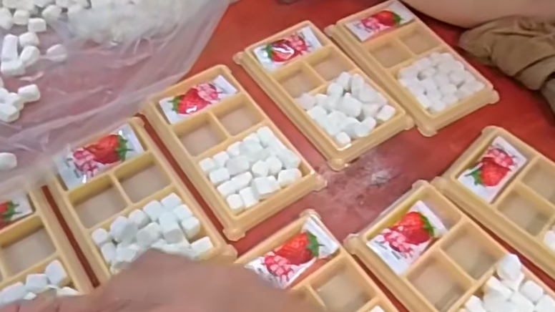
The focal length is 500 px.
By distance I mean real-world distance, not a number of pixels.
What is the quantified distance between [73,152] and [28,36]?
5.53 inches

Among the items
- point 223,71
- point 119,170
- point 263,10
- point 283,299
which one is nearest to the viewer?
point 283,299

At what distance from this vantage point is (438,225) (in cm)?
34.0

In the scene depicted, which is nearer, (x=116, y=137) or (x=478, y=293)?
(x=478, y=293)

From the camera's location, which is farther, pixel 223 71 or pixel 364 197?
pixel 223 71

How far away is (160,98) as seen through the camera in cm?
38.8

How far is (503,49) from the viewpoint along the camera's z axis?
41.4cm

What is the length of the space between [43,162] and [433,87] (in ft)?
0.981

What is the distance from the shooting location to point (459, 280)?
32.2 cm

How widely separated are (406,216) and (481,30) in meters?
0.192

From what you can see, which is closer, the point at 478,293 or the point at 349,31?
the point at 478,293

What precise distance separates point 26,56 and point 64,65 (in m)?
0.033

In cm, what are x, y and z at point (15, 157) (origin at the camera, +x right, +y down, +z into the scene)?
(-18.1, 0.1, 34.7)

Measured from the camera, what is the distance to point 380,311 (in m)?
0.300

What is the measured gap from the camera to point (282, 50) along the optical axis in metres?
0.424

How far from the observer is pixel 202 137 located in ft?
1.246

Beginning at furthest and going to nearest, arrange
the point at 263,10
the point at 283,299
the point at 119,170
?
the point at 263,10 > the point at 119,170 > the point at 283,299

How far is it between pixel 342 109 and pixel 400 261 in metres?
0.129

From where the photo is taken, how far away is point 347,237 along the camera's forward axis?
0.339m

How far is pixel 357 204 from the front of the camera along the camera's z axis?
35.7 cm

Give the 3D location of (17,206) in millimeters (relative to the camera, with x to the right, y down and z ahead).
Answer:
(-171, 33, 332)

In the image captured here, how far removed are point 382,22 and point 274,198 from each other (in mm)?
203

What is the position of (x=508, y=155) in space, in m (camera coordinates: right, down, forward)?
(0.171, 0.000, 0.373)
